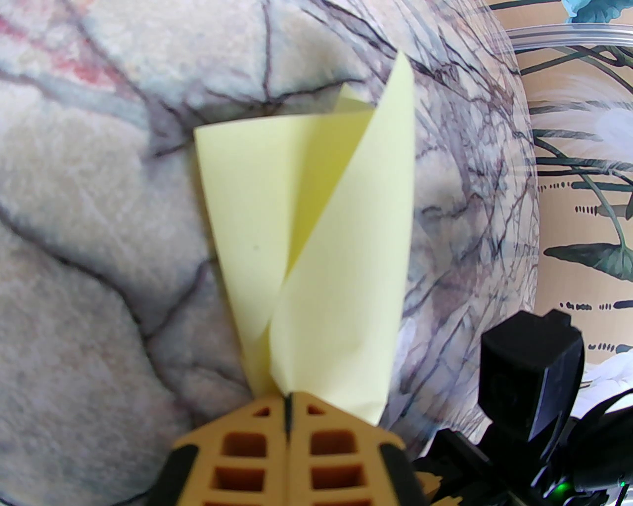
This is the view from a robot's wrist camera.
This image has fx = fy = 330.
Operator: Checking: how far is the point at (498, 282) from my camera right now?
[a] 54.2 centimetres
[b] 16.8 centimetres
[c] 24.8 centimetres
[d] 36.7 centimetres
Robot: [c] 24.8 centimetres
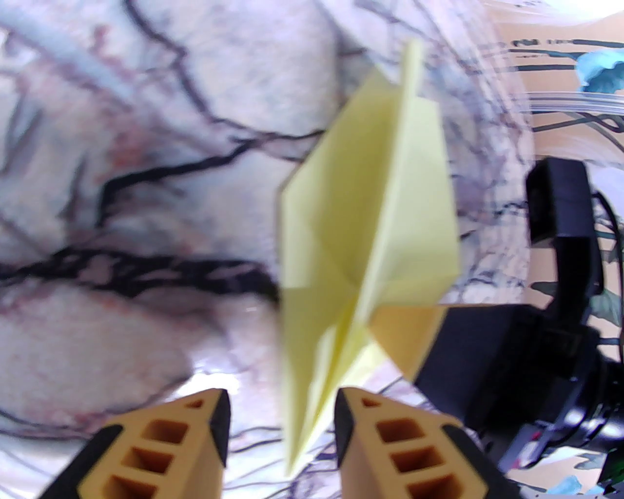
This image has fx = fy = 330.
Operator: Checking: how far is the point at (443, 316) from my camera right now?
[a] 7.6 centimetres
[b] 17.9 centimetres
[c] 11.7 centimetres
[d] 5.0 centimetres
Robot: [c] 11.7 centimetres
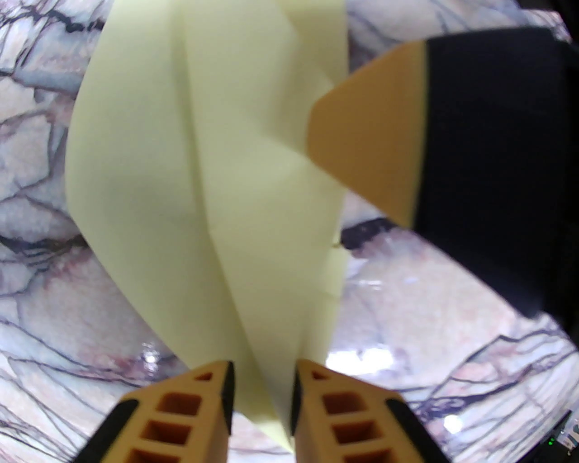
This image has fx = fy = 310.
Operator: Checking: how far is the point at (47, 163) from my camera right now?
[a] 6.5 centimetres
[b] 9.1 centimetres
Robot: [b] 9.1 centimetres
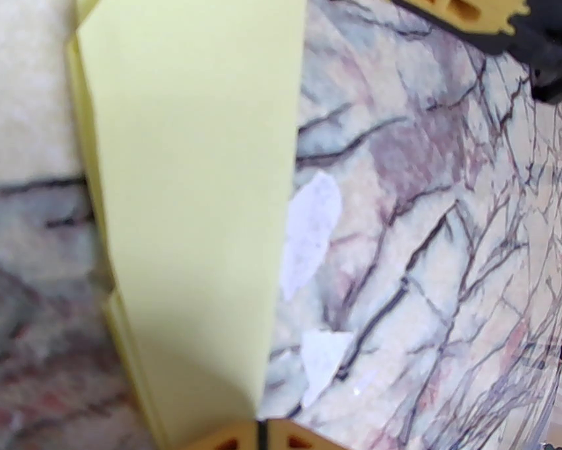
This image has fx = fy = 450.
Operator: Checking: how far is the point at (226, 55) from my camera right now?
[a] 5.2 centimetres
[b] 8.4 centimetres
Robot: [b] 8.4 centimetres
